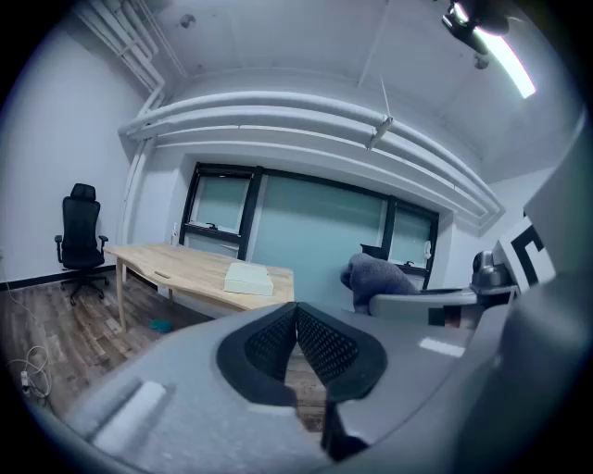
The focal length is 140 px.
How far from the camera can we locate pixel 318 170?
1428mm

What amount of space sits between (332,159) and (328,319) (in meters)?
1.502

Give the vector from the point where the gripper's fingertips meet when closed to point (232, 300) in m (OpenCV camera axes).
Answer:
(-0.292, 0.240, 0.442)

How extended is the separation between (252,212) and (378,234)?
1.578m

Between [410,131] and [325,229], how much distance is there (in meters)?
1.284

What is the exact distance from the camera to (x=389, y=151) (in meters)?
1.070

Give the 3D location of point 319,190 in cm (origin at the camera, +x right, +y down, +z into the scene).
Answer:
(27.5, -53.5, 165.1)

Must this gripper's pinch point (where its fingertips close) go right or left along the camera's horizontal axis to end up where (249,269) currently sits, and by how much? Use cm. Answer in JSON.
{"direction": "left", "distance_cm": 30.2}

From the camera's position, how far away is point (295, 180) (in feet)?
5.427

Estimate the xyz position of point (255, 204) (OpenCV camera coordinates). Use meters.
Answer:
(-0.485, -0.353, 1.591)

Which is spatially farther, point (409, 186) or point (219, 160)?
point (219, 160)

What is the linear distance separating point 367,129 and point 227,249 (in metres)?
1.941

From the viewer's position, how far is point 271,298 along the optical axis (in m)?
0.657

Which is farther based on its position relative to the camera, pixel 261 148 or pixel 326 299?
pixel 326 299

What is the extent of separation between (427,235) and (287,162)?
85.73 inches

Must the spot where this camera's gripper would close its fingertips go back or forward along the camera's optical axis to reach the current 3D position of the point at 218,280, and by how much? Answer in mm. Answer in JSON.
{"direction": "forward", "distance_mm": 598}

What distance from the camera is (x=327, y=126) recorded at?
99.3 cm

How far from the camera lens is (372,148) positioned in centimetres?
110.2

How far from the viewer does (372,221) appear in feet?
5.388

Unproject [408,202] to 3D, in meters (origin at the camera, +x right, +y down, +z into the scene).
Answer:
(1.497, -0.427, 1.567)

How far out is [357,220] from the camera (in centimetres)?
164.3

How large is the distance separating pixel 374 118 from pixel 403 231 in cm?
145.3

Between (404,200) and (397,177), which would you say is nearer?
(397,177)

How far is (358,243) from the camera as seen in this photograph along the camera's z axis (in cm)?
164.0

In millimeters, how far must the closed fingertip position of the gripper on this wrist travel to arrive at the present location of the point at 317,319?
28
